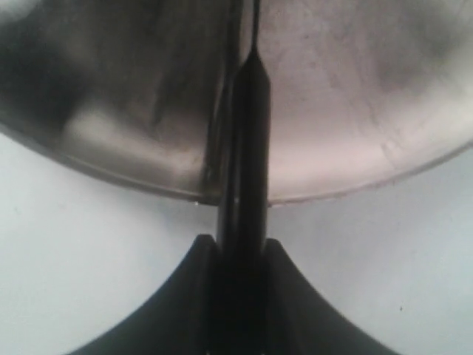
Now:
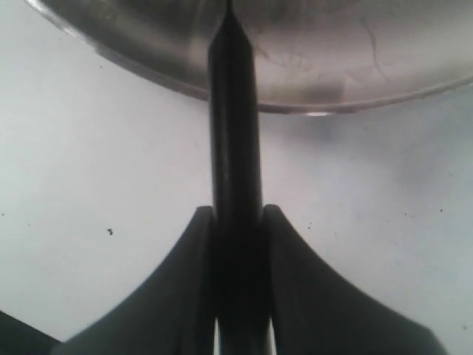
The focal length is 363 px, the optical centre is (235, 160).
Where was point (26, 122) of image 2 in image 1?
out of view
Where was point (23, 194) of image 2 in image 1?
out of view
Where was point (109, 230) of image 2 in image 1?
out of view
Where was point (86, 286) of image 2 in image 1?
out of view
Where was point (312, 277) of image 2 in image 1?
on the gripper
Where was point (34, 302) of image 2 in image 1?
out of view
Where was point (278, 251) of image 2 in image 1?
on the gripper
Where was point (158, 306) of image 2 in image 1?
on the gripper
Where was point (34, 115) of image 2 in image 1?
out of view
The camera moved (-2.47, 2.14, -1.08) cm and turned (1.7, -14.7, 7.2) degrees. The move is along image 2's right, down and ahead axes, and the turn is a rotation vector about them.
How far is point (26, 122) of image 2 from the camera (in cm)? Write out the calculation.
Same point in image 1: out of view, so can't triangulate
Estimated depth ≈ 16.4 cm
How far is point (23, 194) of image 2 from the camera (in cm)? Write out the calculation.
Same point in image 1: out of view, so can't triangulate
Estimated depth ≈ 17.4 cm
